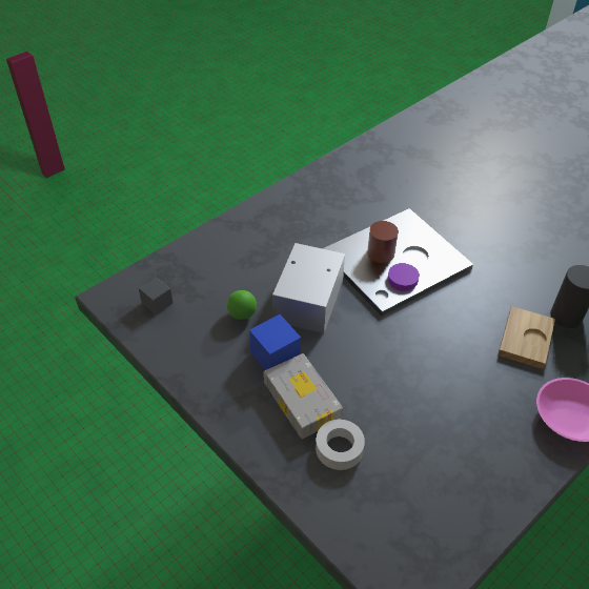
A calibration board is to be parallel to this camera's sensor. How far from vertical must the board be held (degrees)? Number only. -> 48
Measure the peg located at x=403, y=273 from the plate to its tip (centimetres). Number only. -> 1
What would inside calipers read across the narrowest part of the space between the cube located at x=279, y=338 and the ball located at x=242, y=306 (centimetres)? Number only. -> 4
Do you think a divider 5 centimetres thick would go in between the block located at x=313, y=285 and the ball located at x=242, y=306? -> Nope.
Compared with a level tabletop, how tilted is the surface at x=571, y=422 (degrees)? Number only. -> 0
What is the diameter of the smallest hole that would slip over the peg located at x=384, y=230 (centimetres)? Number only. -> 4
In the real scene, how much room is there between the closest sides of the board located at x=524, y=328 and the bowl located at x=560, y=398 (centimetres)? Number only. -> 3
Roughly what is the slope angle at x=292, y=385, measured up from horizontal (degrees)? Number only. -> 0
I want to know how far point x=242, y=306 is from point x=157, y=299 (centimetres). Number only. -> 12
